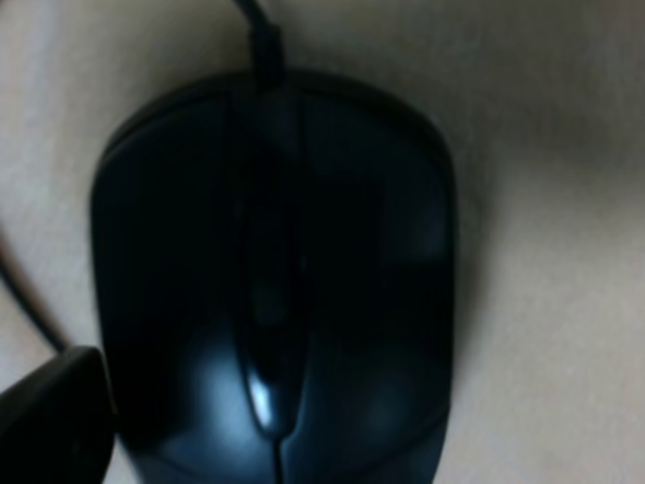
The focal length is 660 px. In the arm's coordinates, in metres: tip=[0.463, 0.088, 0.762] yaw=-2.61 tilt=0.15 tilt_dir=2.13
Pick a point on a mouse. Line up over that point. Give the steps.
Mouse: at (274, 275)
Where the gripper would land: (373, 386)
Offset right in the picture ≈ -0.016 m
Offset up in the picture ≈ 0.028 m
Picture right, in the arm's axes = (cos(yaw), sin(yaw)) = (cos(-2.61), sin(-2.61)) = (-0.862, -0.507)
Picture up, in the arm's axes = (-sin(yaw), cos(yaw)) = (0.507, -0.862)
Move = offset right * picture right + offset up * picture up = -0.016 * (-0.862, -0.507) + 0.028 * (0.507, -0.862) = (0.028, -0.016) m
Goal = tip + move = (0.463, 0.088) + (0.028, -0.016) = (0.491, 0.072) m
Length of the move = sqrt(0.028^2 + (-0.016)^2) = 0.032 m
Lined up before the move (within 0.02 m)? 0.032 >= 0.02, so no
